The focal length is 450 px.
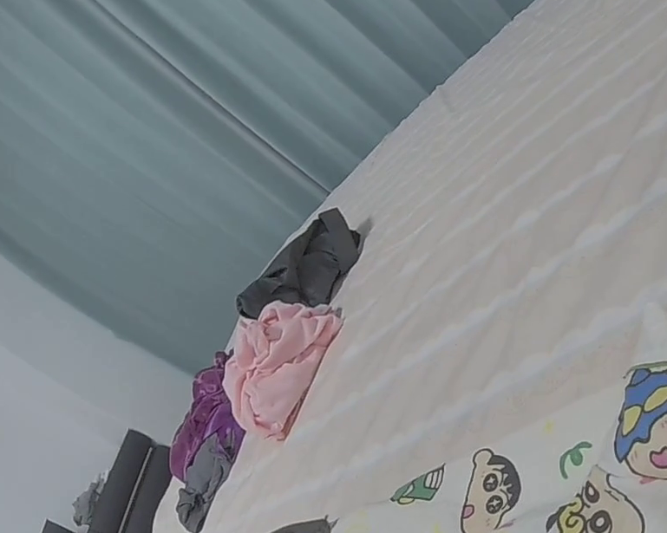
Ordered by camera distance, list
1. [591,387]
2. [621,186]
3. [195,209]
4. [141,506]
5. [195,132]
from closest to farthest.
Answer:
[591,387] < [621,186] < [195,132] < [195,209] < [141,506]

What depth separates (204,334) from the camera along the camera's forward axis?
8.494 ft

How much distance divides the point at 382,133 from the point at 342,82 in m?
0.235

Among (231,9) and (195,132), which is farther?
(195,132)

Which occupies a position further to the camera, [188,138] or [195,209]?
[195,209]

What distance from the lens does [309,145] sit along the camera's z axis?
1.785 meters

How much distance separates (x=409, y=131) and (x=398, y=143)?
0.043 m

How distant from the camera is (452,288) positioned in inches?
16.03

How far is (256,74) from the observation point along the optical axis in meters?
1.670

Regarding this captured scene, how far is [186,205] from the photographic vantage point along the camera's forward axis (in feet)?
6.823

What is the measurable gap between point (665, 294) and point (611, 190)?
0.119 meters

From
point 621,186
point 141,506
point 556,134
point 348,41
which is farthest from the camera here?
point 141,506

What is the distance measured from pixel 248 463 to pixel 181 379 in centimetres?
234.3

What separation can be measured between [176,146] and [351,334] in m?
1.610

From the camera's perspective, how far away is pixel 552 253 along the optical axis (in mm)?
300

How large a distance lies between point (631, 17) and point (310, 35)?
4.204ft

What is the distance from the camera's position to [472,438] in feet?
0.876

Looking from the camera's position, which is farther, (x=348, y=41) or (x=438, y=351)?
(x=348, y=41)

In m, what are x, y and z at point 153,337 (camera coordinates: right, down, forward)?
(-1.053, 0.383, 2.698)

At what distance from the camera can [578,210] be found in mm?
303

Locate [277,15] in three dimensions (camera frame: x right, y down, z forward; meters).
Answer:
(-0.243, -0.845, 1.523)

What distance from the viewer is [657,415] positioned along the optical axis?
4.68 inches

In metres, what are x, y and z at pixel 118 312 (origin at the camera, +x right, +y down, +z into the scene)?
(-1.224, 0.233, 2.625)
